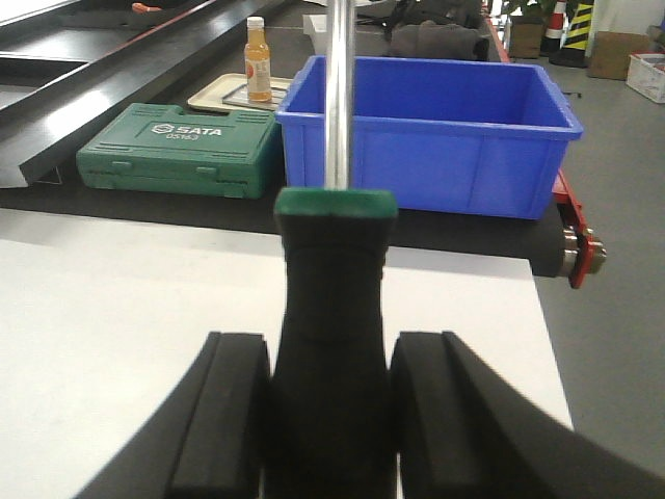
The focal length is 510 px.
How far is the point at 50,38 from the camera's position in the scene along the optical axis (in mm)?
2323

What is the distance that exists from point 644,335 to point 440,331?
1.43m

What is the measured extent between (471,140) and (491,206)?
130mm

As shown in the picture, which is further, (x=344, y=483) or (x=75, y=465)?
(x=75, y=465)

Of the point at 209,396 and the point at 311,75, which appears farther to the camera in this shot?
the point at 311,75

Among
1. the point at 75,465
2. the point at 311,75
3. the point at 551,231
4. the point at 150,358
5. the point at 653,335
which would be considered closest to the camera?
the point at 75,465

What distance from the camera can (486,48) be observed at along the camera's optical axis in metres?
1.53

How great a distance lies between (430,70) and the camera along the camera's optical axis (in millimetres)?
1079

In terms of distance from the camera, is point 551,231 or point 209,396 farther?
point 551,231

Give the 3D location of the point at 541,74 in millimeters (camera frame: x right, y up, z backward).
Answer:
(406, 307, -1005)

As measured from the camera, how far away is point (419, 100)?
1.11 m

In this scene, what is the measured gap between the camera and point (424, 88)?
1102mm

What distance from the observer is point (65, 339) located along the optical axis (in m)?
0.70

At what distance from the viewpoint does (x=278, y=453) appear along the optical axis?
102 millimetres

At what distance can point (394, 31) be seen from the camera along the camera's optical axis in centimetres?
155.9

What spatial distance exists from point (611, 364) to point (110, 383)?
1560 mm

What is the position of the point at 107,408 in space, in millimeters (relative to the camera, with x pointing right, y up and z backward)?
(-266, -208, -612)

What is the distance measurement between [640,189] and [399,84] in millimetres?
2073

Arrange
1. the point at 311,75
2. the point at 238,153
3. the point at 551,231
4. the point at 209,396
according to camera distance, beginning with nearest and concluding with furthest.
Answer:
the point at 209,396 < the point at 551,231 < the point at 238,153 < the point at 311,75

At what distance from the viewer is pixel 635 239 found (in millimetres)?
2244

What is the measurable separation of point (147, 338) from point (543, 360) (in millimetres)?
532

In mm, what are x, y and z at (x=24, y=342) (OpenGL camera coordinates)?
(-415, -149, -698)

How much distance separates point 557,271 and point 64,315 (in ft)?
2.52
